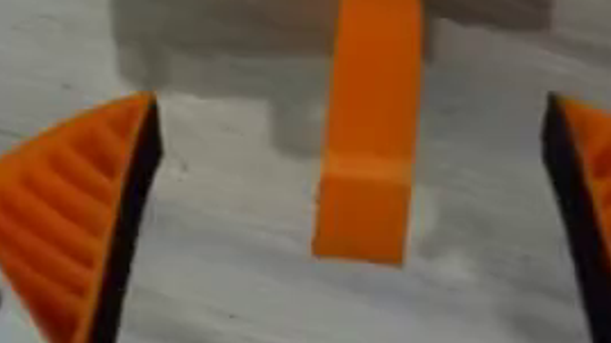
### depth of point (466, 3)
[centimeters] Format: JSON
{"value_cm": 23.9}

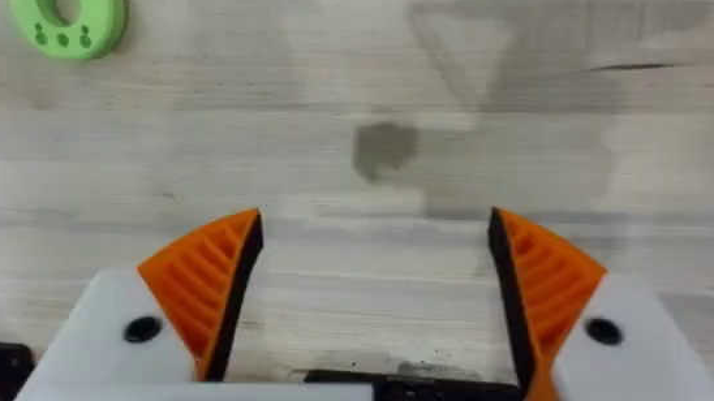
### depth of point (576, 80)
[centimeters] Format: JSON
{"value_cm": 35.5}

